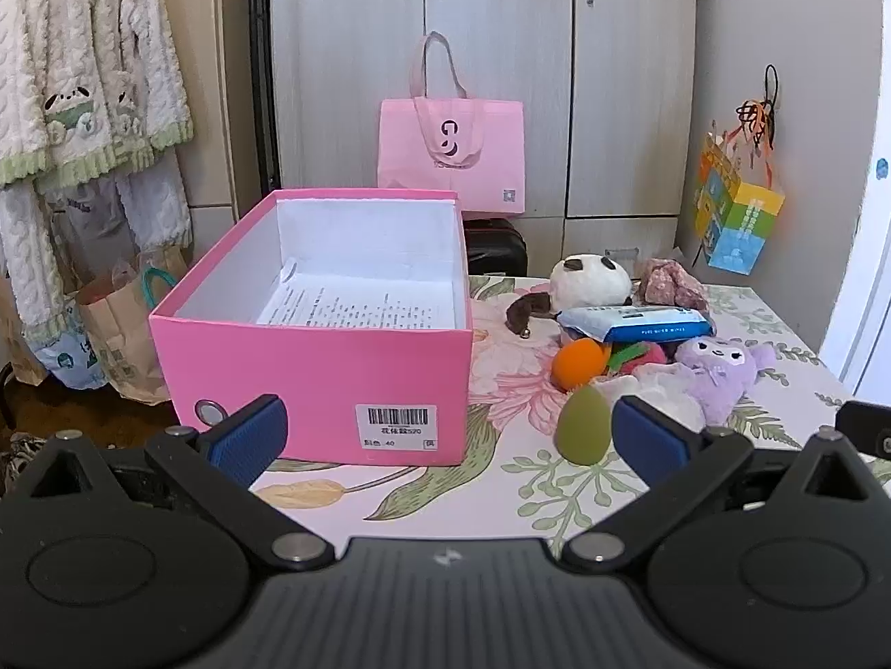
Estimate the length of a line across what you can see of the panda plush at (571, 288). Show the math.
Real size ≈ 12.3 cm
Endpoints: (508, 310), (625, 271)
Apparent size = sqrt((625 - 508)^2 + (310 - 271)^2) = 123 px
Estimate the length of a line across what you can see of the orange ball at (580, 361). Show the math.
Real size ≈ 5.2 cm
Endpoints: (552, 379), (609, 344)
Apparent size = sqrt((609 - 552)^2 + (379 - 344)^2) = 67 px
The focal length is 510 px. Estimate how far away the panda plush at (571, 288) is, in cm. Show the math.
Depth = focal length * real size / apparent size = 510 * 12.3 / 123 = 51.0 cm
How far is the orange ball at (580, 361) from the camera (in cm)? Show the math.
Depth = focal length * real size / apparent size = 510 * 5.2 / 67 = 39.6 cm
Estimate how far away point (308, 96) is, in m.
1.069
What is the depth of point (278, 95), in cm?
106.0
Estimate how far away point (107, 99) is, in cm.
84.4
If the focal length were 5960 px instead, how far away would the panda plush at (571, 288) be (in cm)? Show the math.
Depth = focal length * real size / apparent size = 5960 * 12.3 / 123 = 596.0 cm
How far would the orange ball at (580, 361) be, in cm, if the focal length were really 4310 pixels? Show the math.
Depth = focal length * real size / apparent size = 4310 * 5.2 / 67 = 334.5 cm
